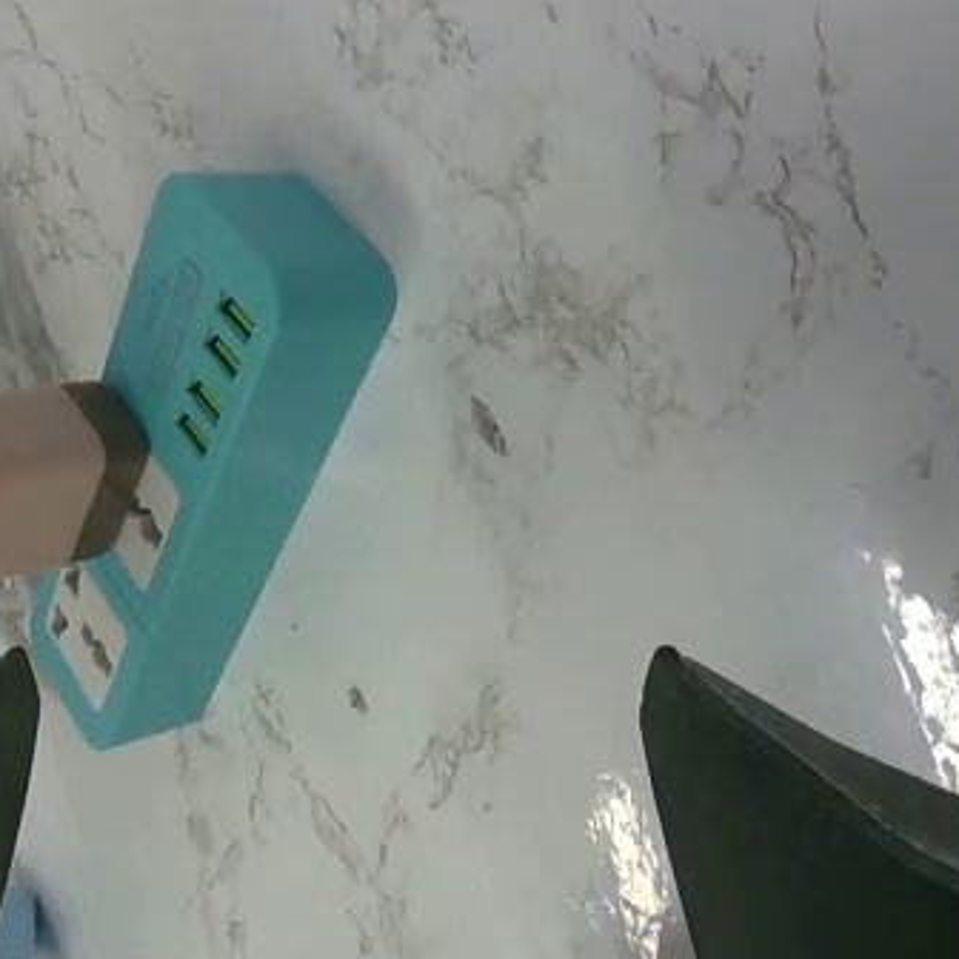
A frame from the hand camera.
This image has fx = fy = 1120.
1. Would it be a mistake to describe the plug as being to the left of the strip in this photo?
no
2. Say someone nudges the plug straight toward the middle of the picture. Would it slide left or right?
right
3. Suppose the strip gets flicked horizontally so it leaves the picture as soon as possible. Does it go left or right?
left
